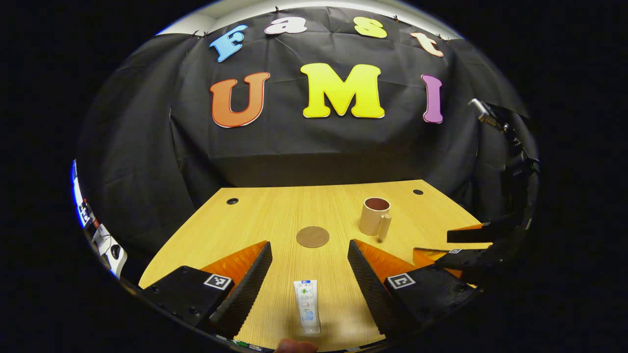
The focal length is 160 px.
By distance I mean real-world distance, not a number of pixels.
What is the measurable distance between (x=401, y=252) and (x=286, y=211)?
372 millimetres

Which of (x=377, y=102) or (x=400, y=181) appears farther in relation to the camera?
(x=400, y=181)

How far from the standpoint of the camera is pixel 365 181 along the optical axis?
0.70 metres

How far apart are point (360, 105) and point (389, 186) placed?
0.43m

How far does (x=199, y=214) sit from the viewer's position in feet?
1.42

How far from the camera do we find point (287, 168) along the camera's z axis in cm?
66.0

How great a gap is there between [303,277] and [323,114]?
641 millimetres

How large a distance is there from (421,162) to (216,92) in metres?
1.11

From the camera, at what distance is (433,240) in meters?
0.30

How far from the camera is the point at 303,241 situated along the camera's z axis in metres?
0.36

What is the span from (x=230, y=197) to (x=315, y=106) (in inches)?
22.02

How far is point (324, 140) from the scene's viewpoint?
24.70 inches

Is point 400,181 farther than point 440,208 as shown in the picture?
Yes

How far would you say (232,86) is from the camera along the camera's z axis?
53.1 centimetres

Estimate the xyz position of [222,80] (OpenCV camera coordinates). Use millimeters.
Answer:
(-447, -546, 513)

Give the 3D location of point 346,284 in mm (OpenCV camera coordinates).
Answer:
(65, 236, 233)

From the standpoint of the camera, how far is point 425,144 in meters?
0.63

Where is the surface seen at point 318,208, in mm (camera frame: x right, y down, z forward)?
(16, 113, 508)

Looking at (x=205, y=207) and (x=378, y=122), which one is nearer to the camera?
(x=205, y=207)

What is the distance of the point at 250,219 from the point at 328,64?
2.508 feet

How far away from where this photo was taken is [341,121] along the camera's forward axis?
60.6 centimetres
